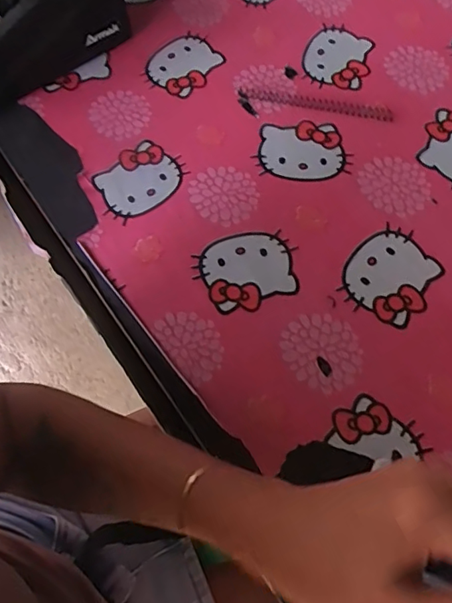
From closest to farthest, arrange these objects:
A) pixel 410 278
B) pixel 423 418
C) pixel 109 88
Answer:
pixel 423 418, pixel 410 278, pixel 109 88

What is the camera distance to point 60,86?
22.02 inches

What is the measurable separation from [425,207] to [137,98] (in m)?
0.316

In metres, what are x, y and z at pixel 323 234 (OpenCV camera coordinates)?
(0.089, -0.061, 0.477)

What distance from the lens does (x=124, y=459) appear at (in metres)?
0.332

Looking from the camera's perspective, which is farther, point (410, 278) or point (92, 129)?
point (92, 129)

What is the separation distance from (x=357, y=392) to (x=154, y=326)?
176 mm

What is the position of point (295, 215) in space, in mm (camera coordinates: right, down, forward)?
(65, -81, 488)

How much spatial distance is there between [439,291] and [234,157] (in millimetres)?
229

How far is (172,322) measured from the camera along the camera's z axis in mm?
455

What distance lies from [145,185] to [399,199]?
9.58 inches

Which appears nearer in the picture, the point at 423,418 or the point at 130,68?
the point at 423,418

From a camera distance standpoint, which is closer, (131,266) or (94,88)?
(131,266)

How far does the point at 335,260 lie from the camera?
46.6 cm

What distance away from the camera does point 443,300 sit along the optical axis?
0.451 meters

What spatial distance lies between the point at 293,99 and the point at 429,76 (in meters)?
0.154

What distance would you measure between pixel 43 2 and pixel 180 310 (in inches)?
12.74

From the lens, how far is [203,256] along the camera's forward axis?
47.5 centimetres

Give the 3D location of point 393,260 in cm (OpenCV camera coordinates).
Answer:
(14.9, -3.7, 46.6)

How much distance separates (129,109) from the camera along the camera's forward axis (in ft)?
1.783

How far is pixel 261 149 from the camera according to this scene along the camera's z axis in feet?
1.687

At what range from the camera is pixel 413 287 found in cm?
45.5

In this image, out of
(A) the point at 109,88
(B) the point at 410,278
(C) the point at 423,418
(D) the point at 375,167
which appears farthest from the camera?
(A) the point at 109,88
